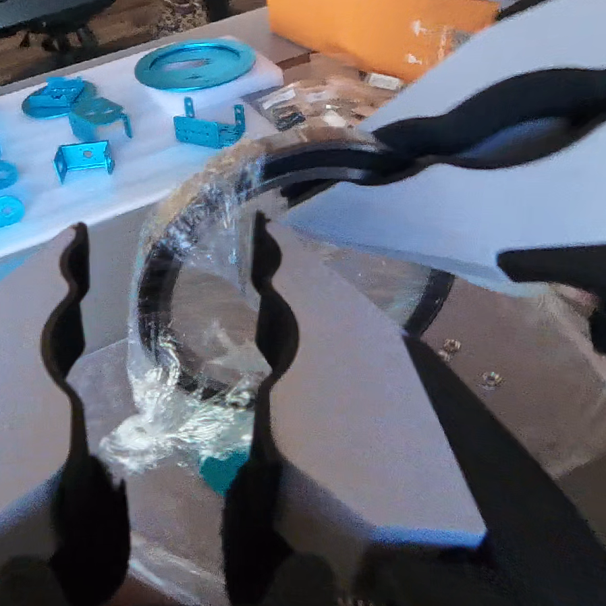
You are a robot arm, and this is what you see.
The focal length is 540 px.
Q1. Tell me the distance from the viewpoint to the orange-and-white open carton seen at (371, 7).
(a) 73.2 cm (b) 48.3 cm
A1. (b) 48.3 cm

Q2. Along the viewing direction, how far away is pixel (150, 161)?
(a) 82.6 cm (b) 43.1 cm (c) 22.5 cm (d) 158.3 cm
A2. (b) 43.1 cm

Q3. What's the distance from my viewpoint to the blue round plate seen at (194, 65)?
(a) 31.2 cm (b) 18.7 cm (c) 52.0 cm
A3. (c) 52.0 cm

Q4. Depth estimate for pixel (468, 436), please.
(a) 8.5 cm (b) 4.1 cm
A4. (a) 8.5 cm

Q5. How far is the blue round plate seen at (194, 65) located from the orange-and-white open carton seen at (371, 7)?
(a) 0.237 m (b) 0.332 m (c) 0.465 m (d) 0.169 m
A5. (d) 0.169 m

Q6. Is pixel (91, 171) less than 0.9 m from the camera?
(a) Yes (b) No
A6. (a) Yes

